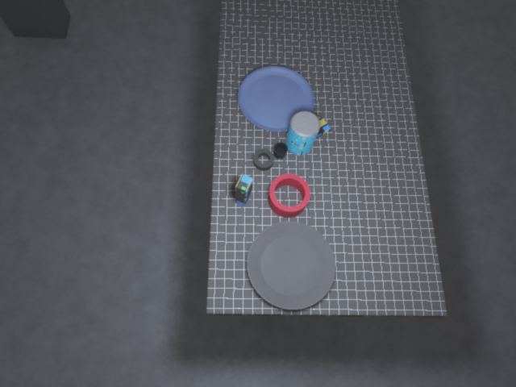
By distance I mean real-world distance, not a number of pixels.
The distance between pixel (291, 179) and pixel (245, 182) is 13.9 centimeters.
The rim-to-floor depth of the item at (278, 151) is 2.5 centimeters.
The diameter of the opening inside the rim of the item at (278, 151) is 3.2 centimeters.
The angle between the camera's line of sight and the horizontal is 68 deg.
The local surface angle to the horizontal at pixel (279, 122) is 0 deg.
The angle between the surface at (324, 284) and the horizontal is 29 deg.
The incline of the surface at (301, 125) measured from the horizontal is 0 deg.
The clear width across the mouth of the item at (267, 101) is 21.0 centimeters.
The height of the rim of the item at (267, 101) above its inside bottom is 1.5 centimeters.
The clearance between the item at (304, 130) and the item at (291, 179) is 7.7 centimeters.
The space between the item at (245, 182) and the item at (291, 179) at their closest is 4.3 centimeters.
